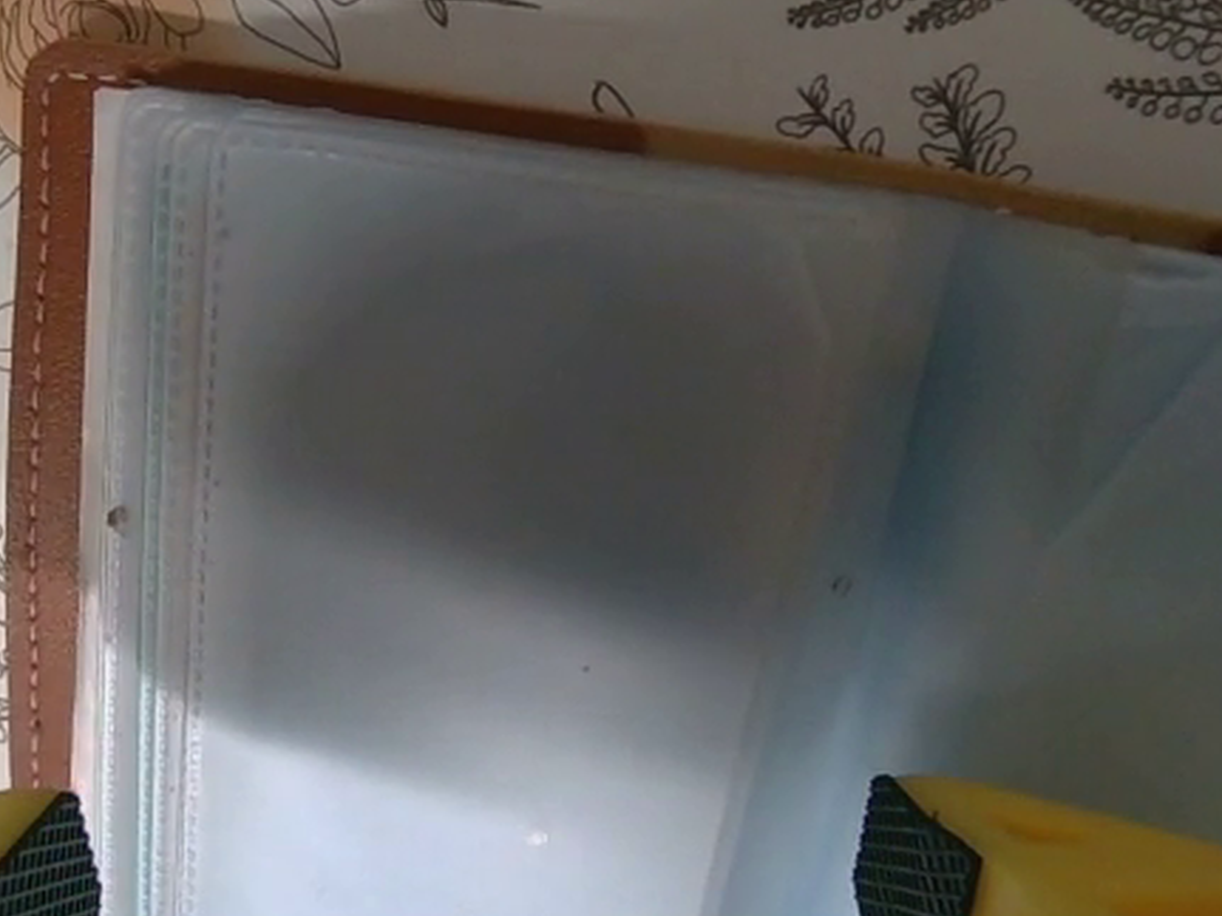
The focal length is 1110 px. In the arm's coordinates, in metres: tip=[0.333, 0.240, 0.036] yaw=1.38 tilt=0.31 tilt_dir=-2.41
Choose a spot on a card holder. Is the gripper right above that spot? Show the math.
Card holder: pixel (531, 511)
Where the gripper would land: (498, 776)
Offset right in the picture ≈ 0.003 m
Offset up in the picture ≈ 0.026 m
Picture right, in the arm's axes = (cos(yaw), sin(yaw)) = (cos(1.38), sin(1.38)) = (0.190, 0.982)
Picture up, in the arm's axes = (-sin(yaw), cos(yaw)) = (-0.982, 0.190)
Move = offset right * picture right + offset up * picture up = 0.003 * (0.190, 0.982) + 0.026 * (-0.982, 0.190) = (-0.025, 0.008) m
Target = tip + move = (0.333, 0.240) + (-0.025, 0.008) = (0.308, 0.248) m
Length of the move = sqrt((-0.025)^2 + 0.008^2) = 0.026 m
Lined up (within 0.02 m)? 0.026 >= 0.02, so no
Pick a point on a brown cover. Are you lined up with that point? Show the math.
Brown cover: pixel (66, 75)
Where the gripper would land: (498, 776)
Offset right in the picture ≈ -0.045 m
Offset up in the picture ≈ 0.063 m
Picture right, in the arm's axes = (cos(yaw), sin(yaw)) = (cos(1.38), sin(1.38)) = (0.190, 0.982)
Picture up, in the arm's axes = (-sin(yaw), cos(yaw)) = (-0.982, 0.190)
Move = offset right * picture right + offset up * picture up = -0.045 * (0.190, 0.982) + 0.063 * (-0.982, 0.190) = (-0.070, -0.032) m
Target = tip + move = (0.333, 0.240) + (-0.070, -0.032) = (0.263, 0.208) m
Length of the move = sqrt((-0.070)^2 + (-0.032)^2) = 0.077 m
Lined up (within 0.02 m)? 0.077 >= 0.02, so no
